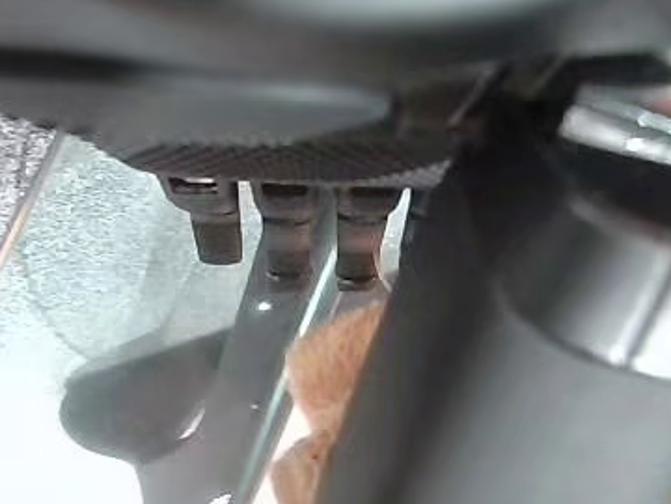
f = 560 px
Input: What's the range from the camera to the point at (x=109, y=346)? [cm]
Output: Depth: 27.6cm.
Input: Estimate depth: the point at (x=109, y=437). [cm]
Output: 23.0cm.
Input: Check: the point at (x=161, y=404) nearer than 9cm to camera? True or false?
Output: false
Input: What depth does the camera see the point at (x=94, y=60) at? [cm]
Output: Approximately 5.1cm.
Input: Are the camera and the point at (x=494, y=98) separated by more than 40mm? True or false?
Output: true
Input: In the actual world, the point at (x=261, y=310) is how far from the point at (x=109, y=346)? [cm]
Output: Roughly 9.6cm.
